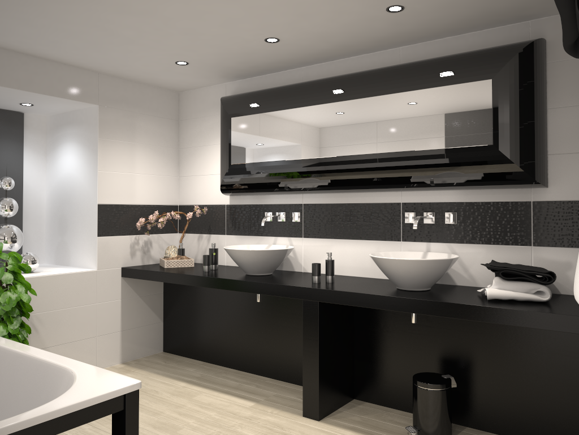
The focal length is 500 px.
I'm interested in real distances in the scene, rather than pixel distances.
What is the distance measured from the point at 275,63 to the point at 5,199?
97.0 inches

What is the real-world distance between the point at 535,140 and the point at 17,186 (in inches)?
166

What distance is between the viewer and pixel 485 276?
10.7ft

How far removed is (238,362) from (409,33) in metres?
2.91

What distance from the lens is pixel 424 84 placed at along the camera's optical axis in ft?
10.7

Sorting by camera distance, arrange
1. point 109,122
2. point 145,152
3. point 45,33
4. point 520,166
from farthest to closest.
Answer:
point 145,152, point 109,122, point 45,33, point 520,166

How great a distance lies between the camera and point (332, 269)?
3.47m

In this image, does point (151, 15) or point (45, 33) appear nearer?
point (151, 15)

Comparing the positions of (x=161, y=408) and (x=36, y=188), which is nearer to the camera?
(x=161, y=408)

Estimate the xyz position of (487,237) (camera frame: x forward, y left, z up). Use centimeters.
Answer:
(325, -128, -24)

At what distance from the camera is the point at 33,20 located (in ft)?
10.2

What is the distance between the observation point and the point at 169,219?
4890mm

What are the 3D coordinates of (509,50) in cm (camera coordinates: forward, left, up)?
(299, -131, 90)

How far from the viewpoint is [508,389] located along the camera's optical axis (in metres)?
2.98

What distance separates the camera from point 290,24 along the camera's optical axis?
3.19m

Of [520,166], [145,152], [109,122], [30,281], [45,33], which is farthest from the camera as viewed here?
[145,152]

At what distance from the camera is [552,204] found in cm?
303

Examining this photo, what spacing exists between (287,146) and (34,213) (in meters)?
2.55

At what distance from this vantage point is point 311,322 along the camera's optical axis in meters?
3.25

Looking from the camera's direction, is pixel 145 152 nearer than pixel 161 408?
No

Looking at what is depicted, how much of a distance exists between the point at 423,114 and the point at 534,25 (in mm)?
850

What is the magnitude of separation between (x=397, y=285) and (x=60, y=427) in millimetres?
2074

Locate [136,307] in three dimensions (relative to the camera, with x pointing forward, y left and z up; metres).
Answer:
(4.56, 1.39, -0.97)
